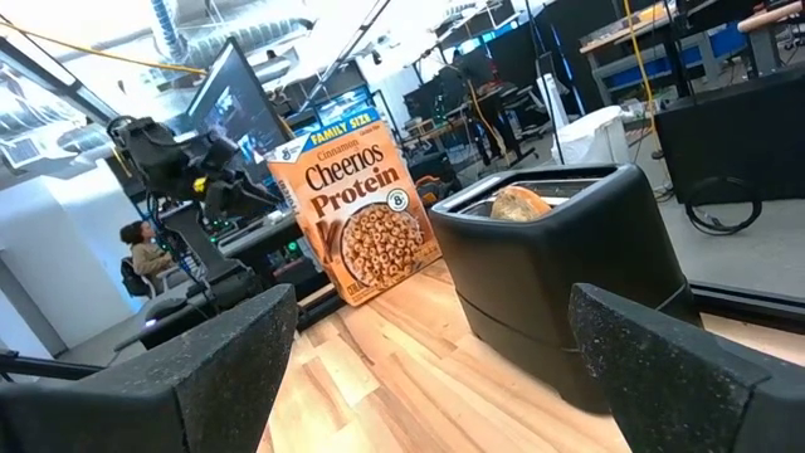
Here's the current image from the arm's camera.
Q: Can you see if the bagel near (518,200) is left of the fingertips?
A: no
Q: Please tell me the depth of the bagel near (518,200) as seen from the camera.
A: 33.8 centimetres
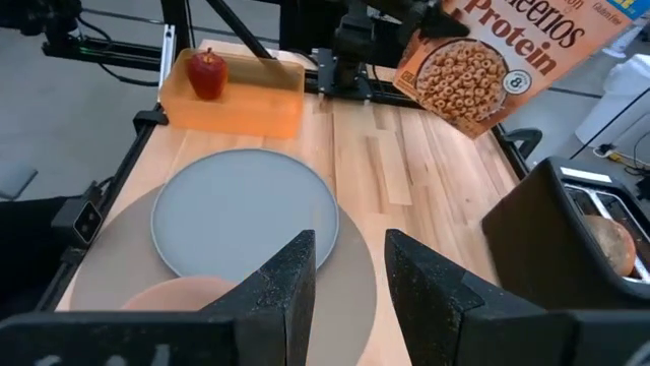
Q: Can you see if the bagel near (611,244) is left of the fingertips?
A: no
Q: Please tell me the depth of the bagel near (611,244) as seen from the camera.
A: 36.9 centimetres
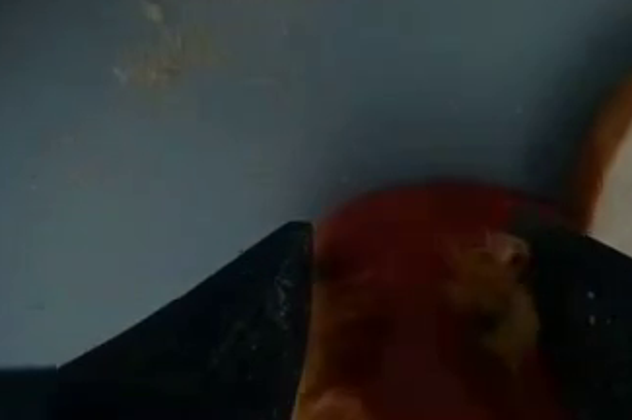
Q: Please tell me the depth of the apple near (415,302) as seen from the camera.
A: 10.5 centimetres
